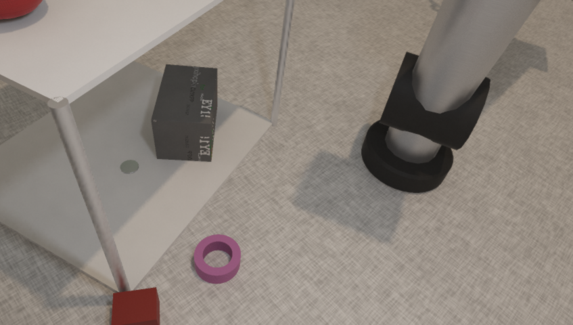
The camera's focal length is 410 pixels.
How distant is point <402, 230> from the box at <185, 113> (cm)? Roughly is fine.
~31 cm
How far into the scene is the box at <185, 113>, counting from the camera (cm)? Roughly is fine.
~51 cm
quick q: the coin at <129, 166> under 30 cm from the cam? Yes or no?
No
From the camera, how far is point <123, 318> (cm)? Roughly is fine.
~38 cm
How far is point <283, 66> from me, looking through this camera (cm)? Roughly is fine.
~55 cm
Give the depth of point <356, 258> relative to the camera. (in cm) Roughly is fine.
~49 cm
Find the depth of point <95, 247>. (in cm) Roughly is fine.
~45 cm
